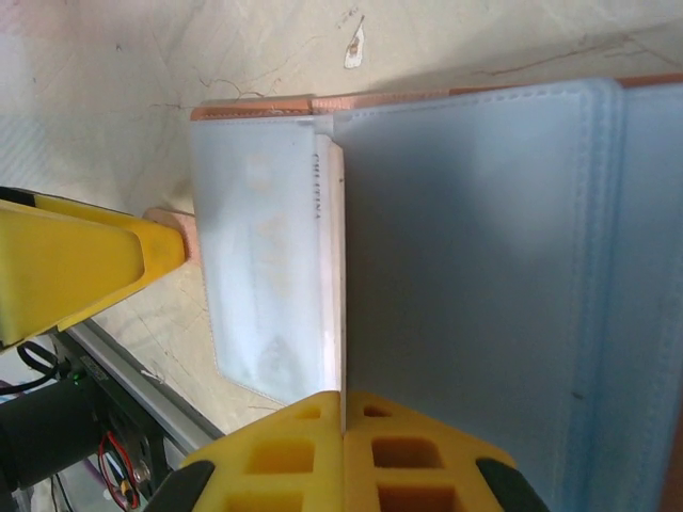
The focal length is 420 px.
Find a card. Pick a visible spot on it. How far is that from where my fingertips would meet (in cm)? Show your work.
Where the fingertips would meet: pixel (343, 415), depth ~ 9.3 cm
Card: pixel (268, 277), depth ~ 13.3 cm
Ahead = object depth - fingertip depth = 13.3 - 9.3 = 4.0 cm
Right of the fingertips ~ -2.3 cm
Down from the fingertips ~ -2.9 cm
Total distance = sqrt(ahead**2 + right**2 + down**2) = sqrt(4.0**2 + (-2.3)**2 + (-2.9)**2) = 5.4 cm
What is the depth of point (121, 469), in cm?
31.4
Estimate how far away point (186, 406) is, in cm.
23.8
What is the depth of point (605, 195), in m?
0.06
